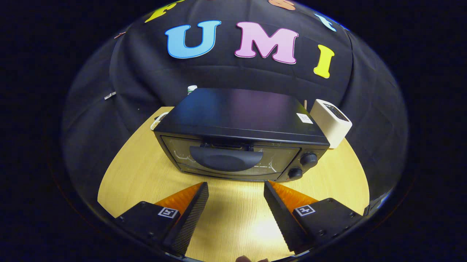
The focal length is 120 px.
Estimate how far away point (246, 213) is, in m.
0.22
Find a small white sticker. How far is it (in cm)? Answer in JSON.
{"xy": [304, 118], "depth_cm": 21.9}
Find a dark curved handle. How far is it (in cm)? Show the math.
Pixel: (226, 159)
Opposite edges: (191, 155), (257, 163)
Apparent span = √((257 - 191)² + (163 - 155)²) = 66 px
Actual span ≈ 10.4 cm
Distance = focal length · actual span / apparent span = 120 · 10.4 / 66 = 18.9 cm
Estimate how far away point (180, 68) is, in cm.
58.1
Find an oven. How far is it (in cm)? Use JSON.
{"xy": [242, 134], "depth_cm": 17.1}
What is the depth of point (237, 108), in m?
0.23
